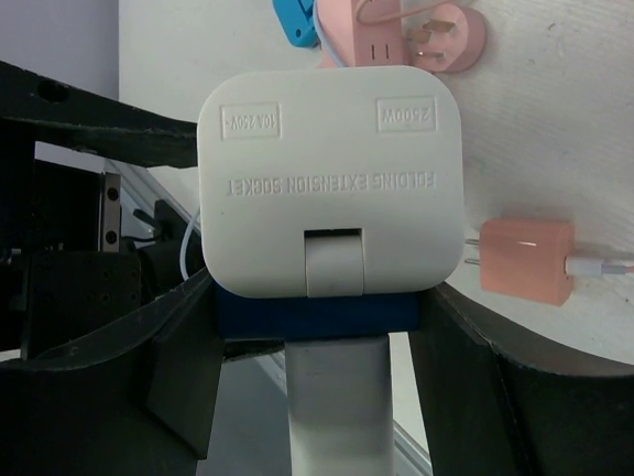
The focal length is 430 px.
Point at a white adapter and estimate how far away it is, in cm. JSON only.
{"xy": [331, 168], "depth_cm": 10.2}
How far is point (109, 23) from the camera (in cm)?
59.7
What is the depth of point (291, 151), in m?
0.102
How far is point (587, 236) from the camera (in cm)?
22.7
